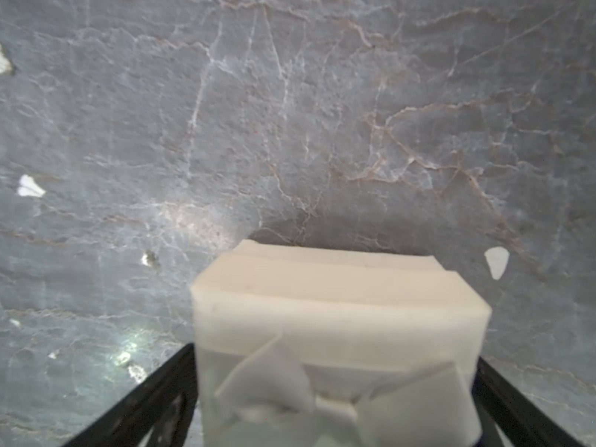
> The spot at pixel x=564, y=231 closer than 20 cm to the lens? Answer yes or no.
yes
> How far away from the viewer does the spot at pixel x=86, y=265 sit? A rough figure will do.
Maybe 11 cm.
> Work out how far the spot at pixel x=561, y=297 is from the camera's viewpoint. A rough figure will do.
9 cm.
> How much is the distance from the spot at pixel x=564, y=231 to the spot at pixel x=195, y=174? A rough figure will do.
Estimated: 14 cm.
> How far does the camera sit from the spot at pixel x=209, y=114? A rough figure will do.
The depth is 9 cm.
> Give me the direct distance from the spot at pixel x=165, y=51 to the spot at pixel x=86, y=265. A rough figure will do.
Around 8 cm.
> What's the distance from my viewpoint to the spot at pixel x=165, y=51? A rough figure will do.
Close to 9 cm.
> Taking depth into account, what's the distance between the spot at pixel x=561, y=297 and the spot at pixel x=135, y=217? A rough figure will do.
They're about 17 cm apart.
